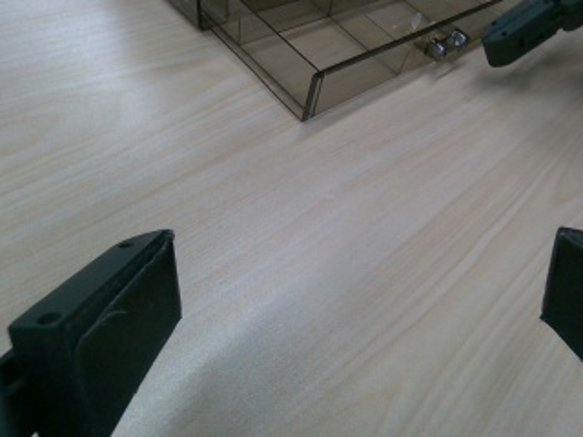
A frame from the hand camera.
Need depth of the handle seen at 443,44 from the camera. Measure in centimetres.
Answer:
23.9 cm.
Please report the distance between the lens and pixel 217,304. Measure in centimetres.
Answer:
15.0 cm.
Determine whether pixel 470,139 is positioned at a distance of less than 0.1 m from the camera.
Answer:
No.
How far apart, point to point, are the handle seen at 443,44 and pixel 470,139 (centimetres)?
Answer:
6.6 cm.
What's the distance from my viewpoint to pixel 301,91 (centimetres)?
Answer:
20.4 cm.
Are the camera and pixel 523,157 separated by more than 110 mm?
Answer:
Yes.
